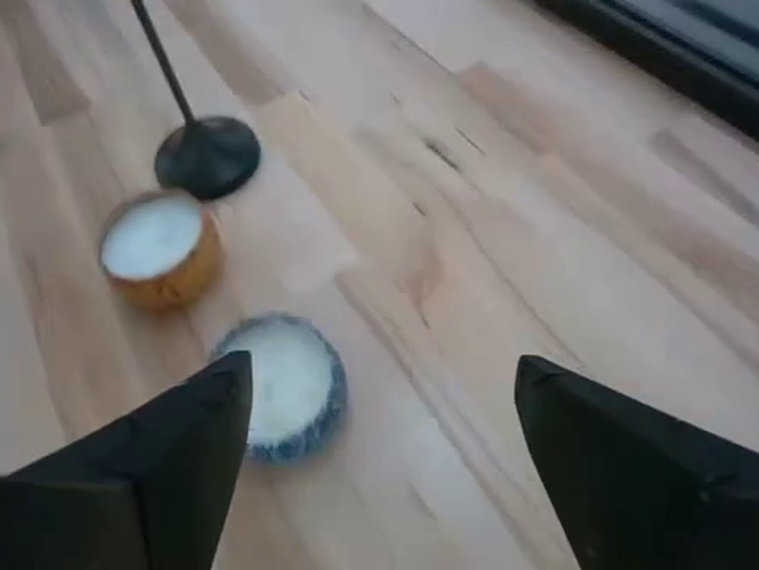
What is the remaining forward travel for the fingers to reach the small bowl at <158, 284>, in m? 0.140
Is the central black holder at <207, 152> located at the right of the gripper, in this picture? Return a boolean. false
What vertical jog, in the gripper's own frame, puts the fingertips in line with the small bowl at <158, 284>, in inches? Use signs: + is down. 1.2
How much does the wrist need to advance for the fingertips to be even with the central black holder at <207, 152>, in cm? 22.7
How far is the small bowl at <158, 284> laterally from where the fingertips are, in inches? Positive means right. -3.9
